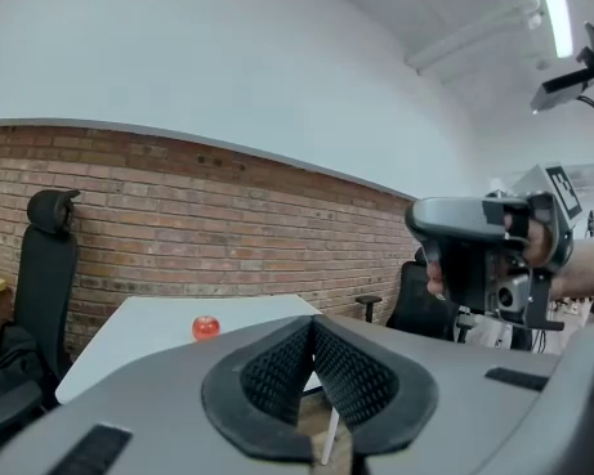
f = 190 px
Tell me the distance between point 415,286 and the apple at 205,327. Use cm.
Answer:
143.2 cm
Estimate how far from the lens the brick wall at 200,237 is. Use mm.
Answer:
848 mm
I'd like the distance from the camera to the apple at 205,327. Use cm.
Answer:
50.1 cm
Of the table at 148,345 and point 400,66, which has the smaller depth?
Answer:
the table at 148,345
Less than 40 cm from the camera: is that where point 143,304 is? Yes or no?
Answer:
no
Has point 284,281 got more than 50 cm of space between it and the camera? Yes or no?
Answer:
yes
